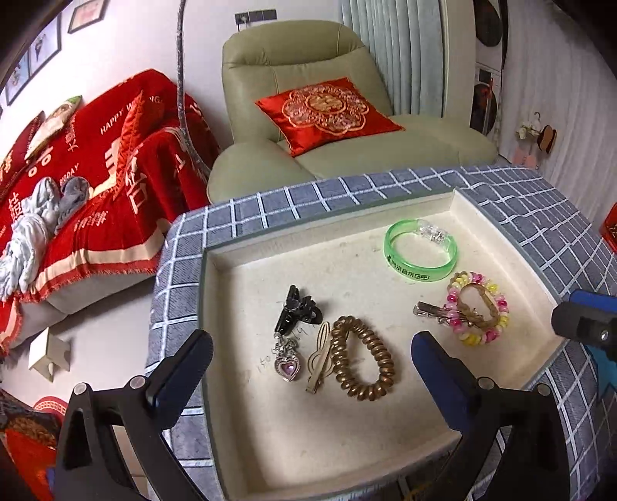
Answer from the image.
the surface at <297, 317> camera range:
177 millimetres
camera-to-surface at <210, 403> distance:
119 millimetres
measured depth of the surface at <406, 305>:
181 millimetres
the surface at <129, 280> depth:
745 millimetres
